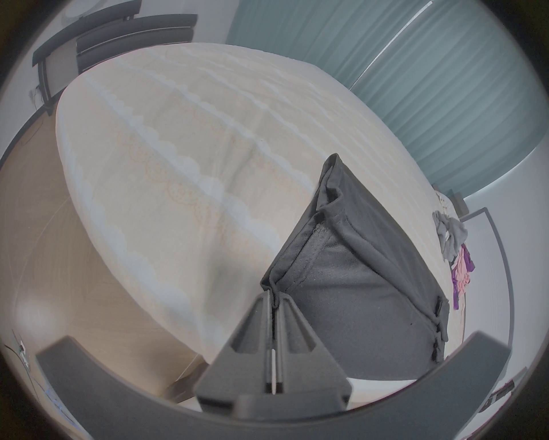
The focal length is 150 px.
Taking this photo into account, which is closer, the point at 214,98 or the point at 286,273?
the point at 286,273

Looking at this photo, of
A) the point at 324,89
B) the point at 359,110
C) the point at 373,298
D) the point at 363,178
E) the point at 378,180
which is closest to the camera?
the point at 373,298

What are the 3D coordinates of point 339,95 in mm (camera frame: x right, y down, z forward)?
(269, -509, 466)

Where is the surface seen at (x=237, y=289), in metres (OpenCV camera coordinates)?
(-0.023, 0.045, 0.090)

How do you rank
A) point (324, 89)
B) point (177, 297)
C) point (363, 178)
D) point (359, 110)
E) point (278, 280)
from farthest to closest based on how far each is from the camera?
point (359, 110) → point (324, 89) → point (363, 178) → point (278, 280) → point (177, 297)

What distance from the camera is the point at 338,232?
134 millimetres

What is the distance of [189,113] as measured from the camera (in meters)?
0.125

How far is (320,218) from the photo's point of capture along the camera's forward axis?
12.9cm

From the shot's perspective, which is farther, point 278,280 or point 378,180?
point 378,180

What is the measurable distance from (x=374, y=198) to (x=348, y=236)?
0.100 meters

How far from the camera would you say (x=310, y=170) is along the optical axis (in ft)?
0.548

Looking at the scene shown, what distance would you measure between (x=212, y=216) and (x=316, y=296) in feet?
0.326

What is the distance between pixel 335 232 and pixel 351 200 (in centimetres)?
5.3

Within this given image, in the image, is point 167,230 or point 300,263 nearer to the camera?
point 167,230

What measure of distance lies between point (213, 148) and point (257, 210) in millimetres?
73

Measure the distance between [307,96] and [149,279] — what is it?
0.412m

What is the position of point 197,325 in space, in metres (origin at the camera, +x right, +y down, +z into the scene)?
(-0.048, 0.066, 0.074)

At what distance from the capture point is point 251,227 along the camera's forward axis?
0.361 ft

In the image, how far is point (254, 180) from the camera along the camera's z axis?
128 mm

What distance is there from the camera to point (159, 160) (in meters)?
0.098

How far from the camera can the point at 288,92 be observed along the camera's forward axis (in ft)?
0.805

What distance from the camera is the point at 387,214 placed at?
190mm

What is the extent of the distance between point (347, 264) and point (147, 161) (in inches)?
7.79
